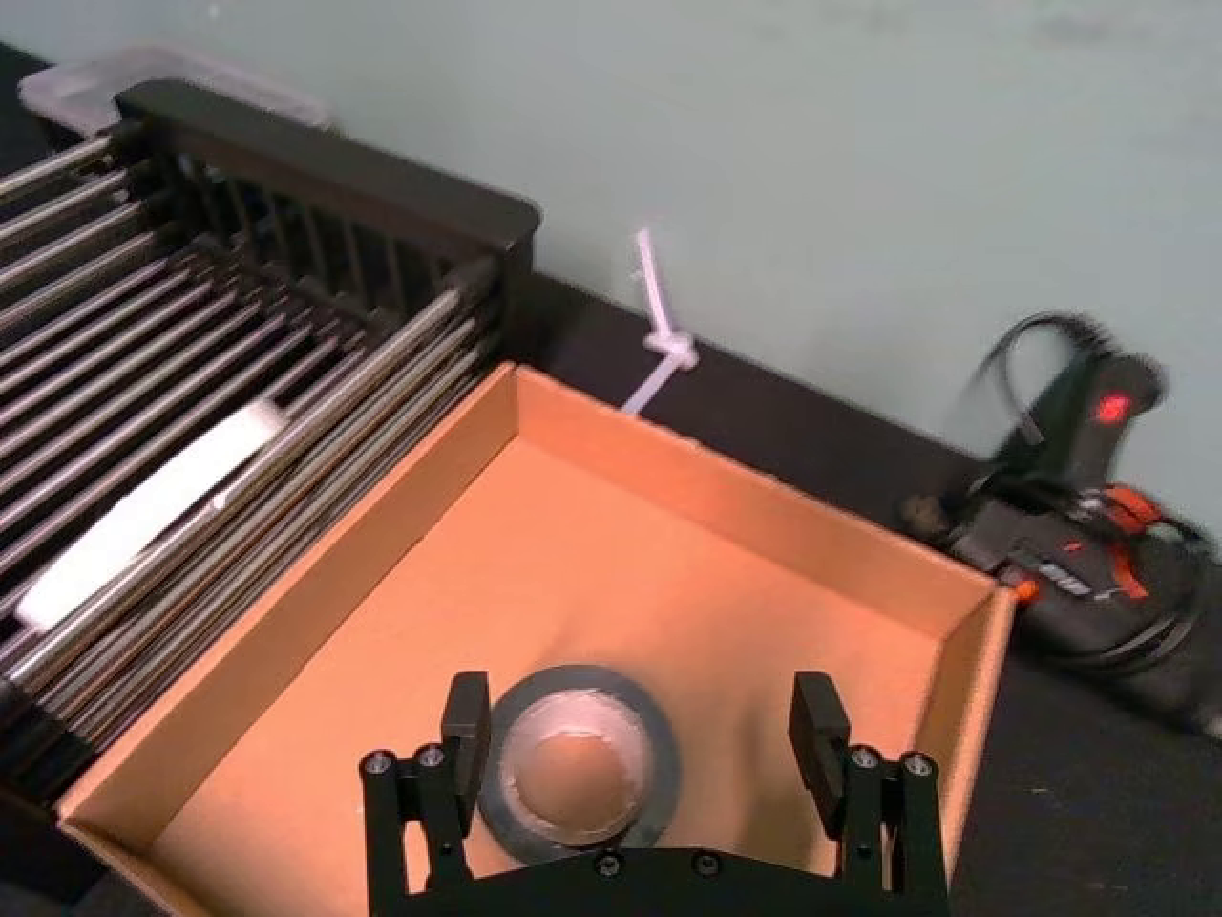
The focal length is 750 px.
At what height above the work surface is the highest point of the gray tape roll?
About 28 millimetres
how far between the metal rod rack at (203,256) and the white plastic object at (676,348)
About 246 millimetres
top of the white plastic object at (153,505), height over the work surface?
About 83 millimetres
